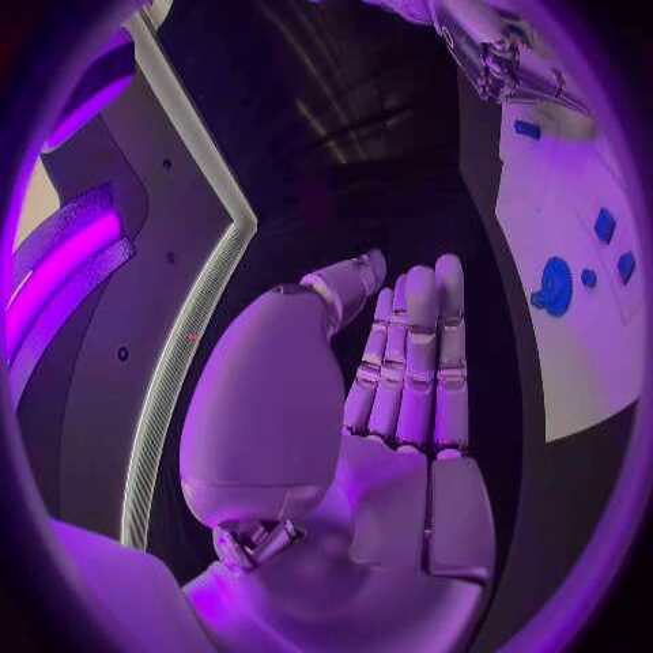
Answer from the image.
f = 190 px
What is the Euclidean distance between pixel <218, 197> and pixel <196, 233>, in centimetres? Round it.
around 44 centimetres

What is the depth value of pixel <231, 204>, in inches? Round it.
around 71 inches

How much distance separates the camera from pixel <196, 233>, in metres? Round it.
around 1.48 metres

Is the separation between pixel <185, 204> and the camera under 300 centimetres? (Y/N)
Y

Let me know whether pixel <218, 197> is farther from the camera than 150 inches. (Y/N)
N

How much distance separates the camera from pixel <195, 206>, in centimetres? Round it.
around 143 centimetres

